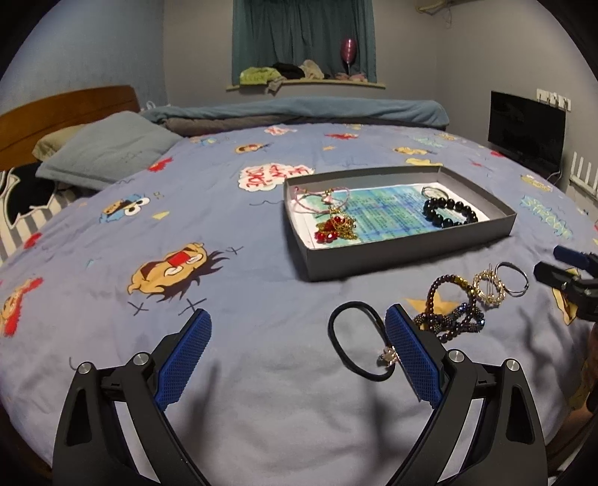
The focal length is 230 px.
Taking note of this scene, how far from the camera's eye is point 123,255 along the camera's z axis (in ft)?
0.790

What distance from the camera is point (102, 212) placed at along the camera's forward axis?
0.352 meters

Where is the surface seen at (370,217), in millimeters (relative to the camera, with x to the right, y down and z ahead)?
(90, -37, 282)

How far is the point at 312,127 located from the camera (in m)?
0.963

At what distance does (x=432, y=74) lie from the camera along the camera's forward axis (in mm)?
1699

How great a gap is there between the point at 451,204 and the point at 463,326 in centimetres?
21.3

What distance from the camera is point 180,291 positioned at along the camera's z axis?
18.0cm

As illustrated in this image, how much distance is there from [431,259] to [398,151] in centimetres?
48.2

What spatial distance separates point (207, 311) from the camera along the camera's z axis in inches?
6.32

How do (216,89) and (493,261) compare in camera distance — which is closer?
(493,261)

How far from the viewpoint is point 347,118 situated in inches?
42.26

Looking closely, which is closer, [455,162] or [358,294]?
[358,294]

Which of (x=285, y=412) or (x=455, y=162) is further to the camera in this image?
(x=455, y=162)

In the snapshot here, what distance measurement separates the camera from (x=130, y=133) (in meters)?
0.692

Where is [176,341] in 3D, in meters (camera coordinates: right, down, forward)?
(-0.050, 0.038, 0.078)

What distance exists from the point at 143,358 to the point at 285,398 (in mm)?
90

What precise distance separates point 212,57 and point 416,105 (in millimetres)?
1921

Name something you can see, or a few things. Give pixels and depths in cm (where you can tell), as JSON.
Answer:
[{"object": "silver bangle", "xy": [514, 279]}, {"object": "black hair tie", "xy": [355, 340]}, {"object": "wooden headboard", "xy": [67, 108]}, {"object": "pink cord", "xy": [321, 198]}, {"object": "black bead bracelet", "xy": [450, 213]}, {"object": "blue cartoon sheet", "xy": [224, 209], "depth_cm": 32.5}]
